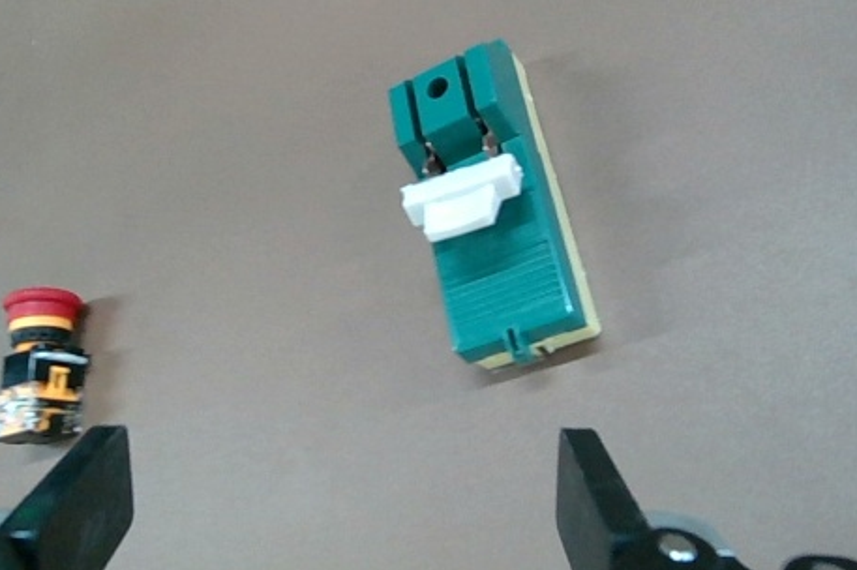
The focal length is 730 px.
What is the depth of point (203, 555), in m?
0.295
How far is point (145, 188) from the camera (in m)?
0.406
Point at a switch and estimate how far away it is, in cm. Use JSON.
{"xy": [490, 203], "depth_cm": 22.5}
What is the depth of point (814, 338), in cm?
21.1
